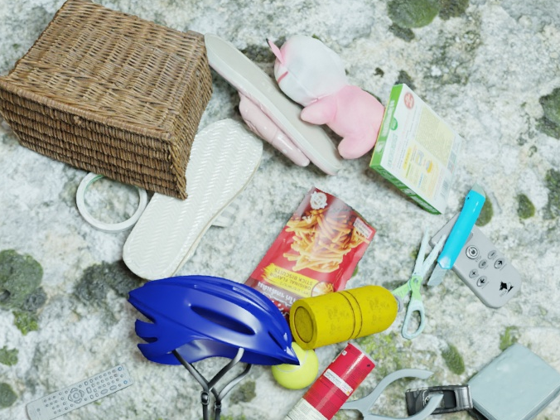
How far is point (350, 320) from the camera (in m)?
1.02
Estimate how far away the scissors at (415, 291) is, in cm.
112.8
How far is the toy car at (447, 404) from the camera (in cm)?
108.3
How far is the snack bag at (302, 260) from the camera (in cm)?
109.7
